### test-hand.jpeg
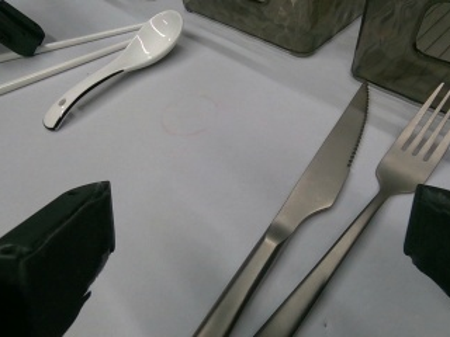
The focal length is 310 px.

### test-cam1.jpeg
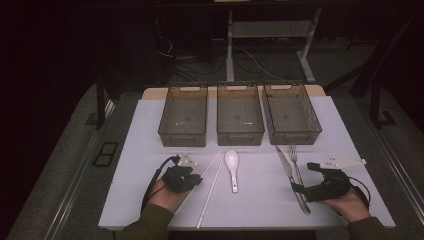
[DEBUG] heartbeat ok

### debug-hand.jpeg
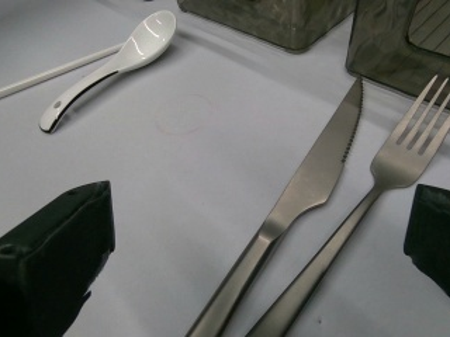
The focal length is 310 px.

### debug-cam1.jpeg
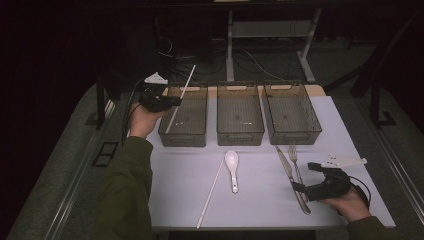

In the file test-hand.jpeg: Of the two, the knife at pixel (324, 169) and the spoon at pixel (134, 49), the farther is the spoon.
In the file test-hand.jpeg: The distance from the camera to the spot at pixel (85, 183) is 7.2 in.
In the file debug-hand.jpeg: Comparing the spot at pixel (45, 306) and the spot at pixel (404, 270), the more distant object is the spot at pixel (404, 270).
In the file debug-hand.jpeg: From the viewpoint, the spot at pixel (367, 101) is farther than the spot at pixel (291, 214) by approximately 1.5 in.
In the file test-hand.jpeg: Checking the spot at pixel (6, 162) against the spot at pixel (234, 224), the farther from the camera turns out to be the spot at pixel (6, 162).
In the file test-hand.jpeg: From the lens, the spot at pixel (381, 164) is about 6.3 in away.
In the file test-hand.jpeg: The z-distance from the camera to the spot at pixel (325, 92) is 7.8 in.
